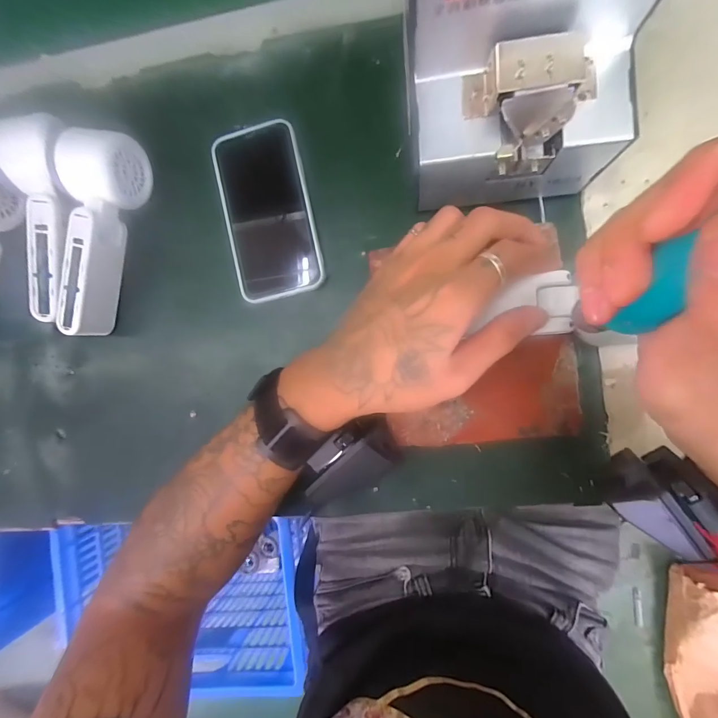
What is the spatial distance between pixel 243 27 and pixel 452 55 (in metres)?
0.211

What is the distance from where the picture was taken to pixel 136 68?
0.337 meters

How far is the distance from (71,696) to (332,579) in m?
0.277

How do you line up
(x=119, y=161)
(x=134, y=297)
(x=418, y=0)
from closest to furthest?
(x=418, y=0)
(x=119, y=161)
(x=134, y=297)

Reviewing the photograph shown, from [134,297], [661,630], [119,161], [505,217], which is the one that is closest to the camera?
[505,217]

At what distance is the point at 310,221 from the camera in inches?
12.30

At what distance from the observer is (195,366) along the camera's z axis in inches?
13.31

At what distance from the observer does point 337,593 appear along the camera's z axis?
430 mm

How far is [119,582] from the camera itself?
0.261 m

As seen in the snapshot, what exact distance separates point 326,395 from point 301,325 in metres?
0.113

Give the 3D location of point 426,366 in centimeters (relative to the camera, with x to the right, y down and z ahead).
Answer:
(3.7, 0.4, 20.7)

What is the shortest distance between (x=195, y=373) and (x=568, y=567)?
1.454 feet

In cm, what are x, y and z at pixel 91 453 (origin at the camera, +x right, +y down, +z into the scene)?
(-25.0, 8.8, 35.2)

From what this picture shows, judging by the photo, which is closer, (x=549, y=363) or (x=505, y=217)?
(x=505, y=217)

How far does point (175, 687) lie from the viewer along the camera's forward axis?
0.242 metres

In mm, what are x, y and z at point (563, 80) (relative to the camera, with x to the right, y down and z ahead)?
(108, -147, 199)

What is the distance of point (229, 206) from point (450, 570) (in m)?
0.420

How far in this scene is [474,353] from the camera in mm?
221

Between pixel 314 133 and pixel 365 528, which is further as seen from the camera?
pixel 365 528

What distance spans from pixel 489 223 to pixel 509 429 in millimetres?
136

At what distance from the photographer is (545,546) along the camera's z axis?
420 mm

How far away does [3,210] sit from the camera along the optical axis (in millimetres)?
324

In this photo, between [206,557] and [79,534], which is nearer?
[206,557]
